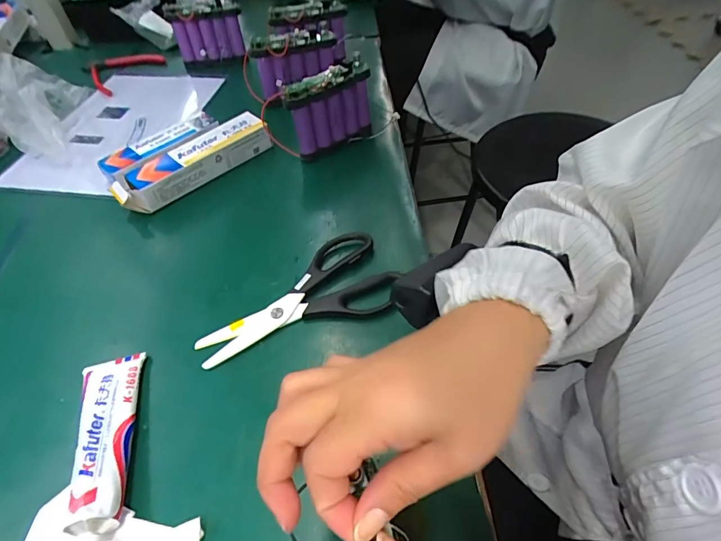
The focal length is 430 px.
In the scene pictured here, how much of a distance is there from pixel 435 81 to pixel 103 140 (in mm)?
770

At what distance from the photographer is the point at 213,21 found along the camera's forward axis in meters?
0.66

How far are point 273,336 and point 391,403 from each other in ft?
0.72

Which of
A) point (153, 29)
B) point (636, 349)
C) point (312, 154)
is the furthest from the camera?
point (153, 29)

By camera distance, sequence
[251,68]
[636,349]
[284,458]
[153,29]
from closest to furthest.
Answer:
[284,458] → [636,349] → [251,68] → [153,29]

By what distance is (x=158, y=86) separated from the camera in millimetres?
683

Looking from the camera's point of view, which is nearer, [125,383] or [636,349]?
[636,349]

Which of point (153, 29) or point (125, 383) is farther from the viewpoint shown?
point (153, 29)

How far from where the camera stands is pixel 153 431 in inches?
12.94

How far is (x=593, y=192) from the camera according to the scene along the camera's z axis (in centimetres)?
27.5

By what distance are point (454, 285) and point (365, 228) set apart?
223 mm

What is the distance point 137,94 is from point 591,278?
2.336ft

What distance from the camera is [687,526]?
18.8 centimetres

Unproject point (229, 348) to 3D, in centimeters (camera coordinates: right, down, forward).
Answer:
(-11.3, 6.8, 36.7)

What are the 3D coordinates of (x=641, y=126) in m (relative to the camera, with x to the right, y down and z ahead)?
(0.191, -0.098, 0.290)

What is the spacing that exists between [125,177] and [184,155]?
6.8 cm

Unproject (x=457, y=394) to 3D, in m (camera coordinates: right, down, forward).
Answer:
(0.039, 0.050, 0.173)

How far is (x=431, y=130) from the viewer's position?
149.6 cm

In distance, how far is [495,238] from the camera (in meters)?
0.28

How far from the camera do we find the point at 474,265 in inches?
9.20

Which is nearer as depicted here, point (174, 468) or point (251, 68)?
point (174, 468)

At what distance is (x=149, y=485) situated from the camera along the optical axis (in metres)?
0.30

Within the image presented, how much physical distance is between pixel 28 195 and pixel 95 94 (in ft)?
0.78
